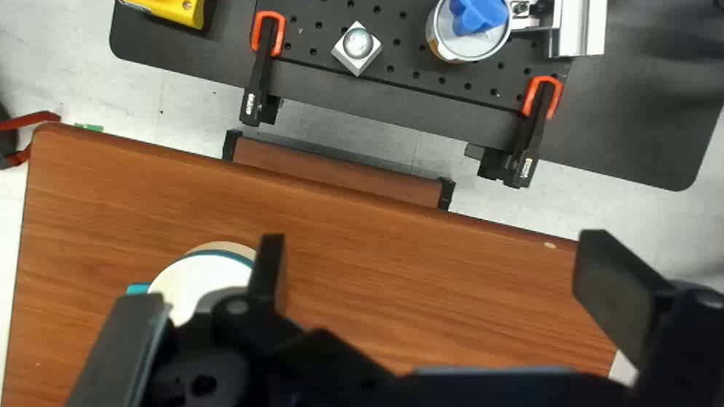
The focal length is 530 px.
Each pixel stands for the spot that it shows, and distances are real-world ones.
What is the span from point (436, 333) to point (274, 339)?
0.455m

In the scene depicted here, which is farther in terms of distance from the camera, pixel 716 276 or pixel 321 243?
pixel 716 276

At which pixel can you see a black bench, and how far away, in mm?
(396, 88), 527 mm

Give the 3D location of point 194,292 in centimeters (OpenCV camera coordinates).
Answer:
(-14.6, 7.8, 46.0)

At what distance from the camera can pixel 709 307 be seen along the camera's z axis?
118 millimetres

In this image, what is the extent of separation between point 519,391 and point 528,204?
1242mm

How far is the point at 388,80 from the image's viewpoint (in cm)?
51.7

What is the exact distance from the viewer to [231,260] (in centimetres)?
44.9

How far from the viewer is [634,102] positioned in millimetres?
527

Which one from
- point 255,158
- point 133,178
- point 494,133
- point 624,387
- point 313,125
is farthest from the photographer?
point 313,125

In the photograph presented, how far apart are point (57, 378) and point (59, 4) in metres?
1.006

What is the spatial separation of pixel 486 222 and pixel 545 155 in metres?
0.096

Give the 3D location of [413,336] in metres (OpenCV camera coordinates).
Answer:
(0.051, 0.132, 0.533)

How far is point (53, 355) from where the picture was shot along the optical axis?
54.1cm

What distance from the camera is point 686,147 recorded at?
21.11 inches

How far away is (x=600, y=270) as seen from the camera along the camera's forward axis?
0.151 meters

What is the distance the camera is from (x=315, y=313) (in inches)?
20.83

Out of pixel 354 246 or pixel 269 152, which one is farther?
pixel 269 152
